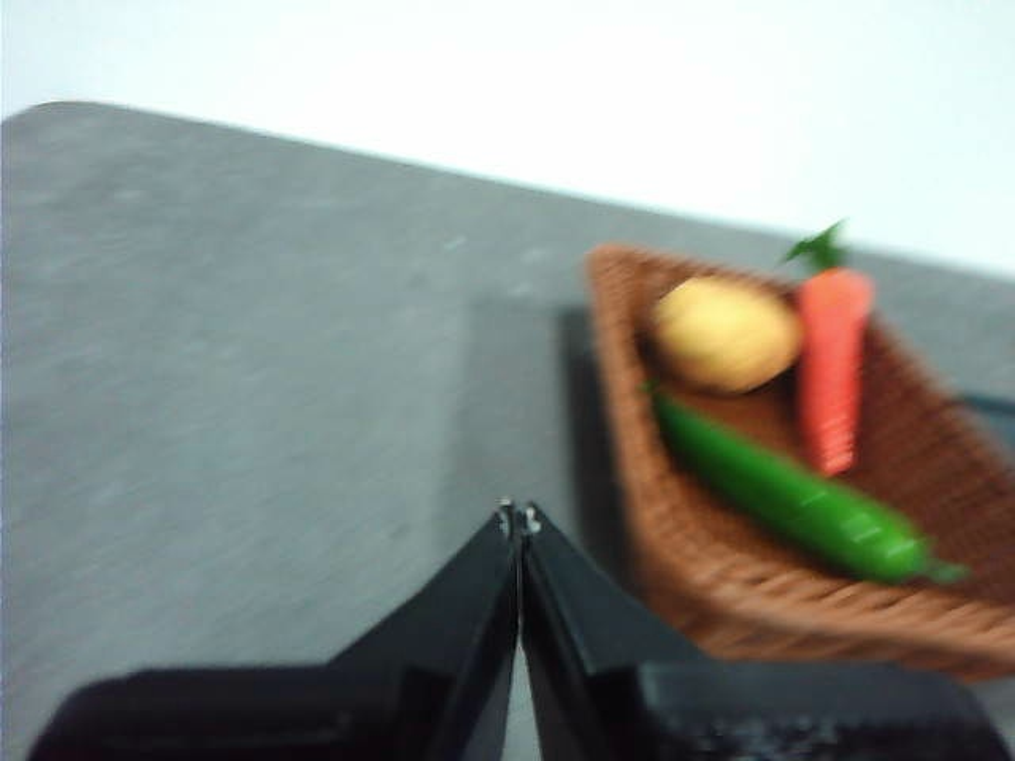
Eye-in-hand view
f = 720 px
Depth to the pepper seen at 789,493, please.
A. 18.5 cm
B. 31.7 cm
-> B
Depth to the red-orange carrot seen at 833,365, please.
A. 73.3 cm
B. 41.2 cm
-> B
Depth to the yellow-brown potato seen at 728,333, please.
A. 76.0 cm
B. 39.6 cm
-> B
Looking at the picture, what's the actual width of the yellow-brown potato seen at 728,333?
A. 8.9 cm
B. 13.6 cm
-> A
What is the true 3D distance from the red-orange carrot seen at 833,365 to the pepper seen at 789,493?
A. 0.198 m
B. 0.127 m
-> B
